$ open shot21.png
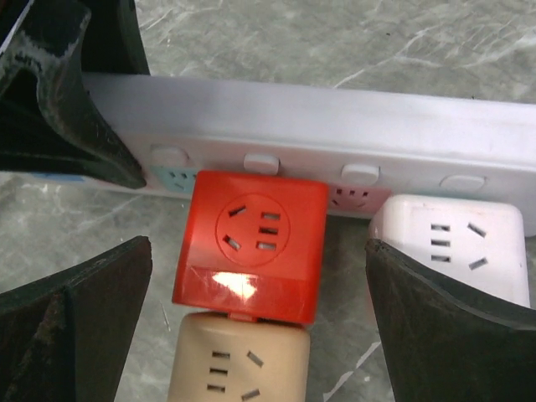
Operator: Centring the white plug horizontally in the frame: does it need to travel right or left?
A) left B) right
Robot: A
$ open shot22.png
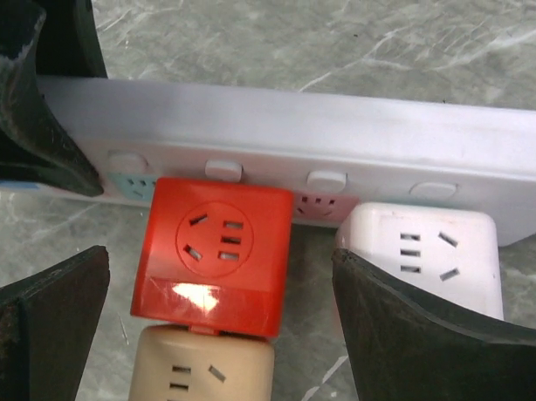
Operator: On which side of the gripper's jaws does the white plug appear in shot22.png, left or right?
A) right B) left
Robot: A
